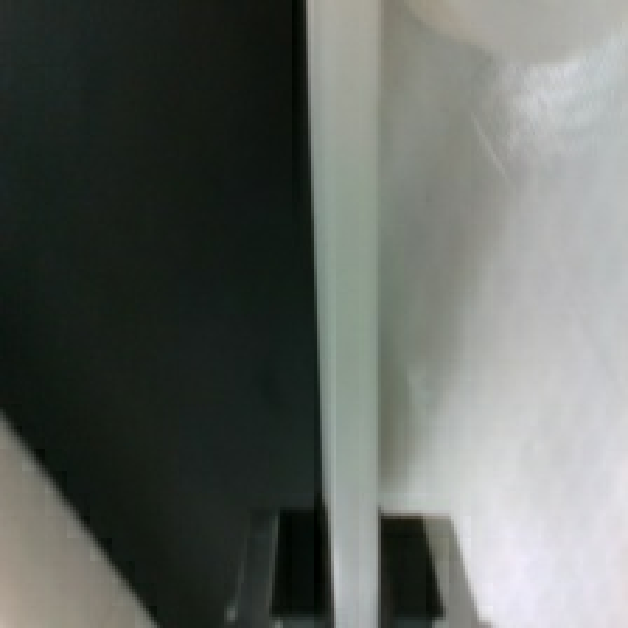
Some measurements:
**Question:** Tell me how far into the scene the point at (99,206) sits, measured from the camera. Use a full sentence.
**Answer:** The distance from the camera to the point at (99,206) is 11.5 centimeters.

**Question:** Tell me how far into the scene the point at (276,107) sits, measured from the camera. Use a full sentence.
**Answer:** The distance from the camera to the point at (276,107) is 10.7 centimeters.

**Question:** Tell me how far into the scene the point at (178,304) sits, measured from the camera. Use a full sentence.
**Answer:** The distance from the camera to the point at (178,304) is 11.9 centimeters.

